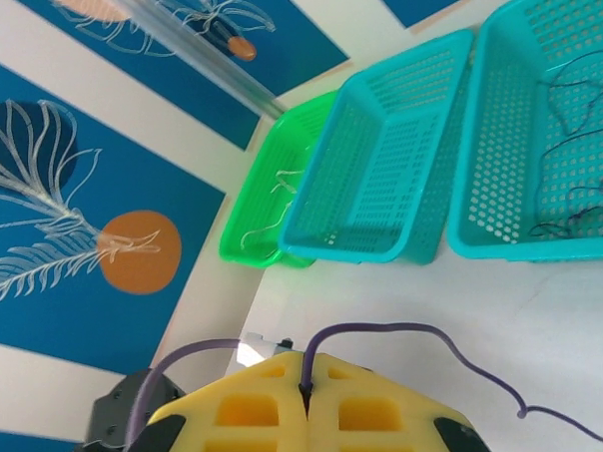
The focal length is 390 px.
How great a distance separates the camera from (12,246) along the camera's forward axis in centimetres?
63.9

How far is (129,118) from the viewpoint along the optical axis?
0.752m

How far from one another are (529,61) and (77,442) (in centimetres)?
92.6

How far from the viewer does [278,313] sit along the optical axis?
73.7 cm

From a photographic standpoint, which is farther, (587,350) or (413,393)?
(587,350)

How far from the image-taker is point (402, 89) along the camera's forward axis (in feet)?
2.168

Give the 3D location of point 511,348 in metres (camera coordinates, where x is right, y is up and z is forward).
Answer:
(0.217, -0.127, 0.400)

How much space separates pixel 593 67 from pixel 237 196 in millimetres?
658

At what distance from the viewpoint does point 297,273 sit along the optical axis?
750mm

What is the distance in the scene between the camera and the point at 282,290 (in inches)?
29.99

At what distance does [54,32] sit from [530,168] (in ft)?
2.578

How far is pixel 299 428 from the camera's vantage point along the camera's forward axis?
0.060 meters

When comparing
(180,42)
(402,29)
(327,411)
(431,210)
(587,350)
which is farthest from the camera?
(180,42)

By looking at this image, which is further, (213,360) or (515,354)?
(213,360)

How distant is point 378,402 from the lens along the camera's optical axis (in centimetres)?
7.0

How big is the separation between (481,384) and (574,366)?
0.293 ft

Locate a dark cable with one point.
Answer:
(455, 351)

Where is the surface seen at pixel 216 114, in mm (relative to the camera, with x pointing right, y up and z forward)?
(-186, 244, 860)
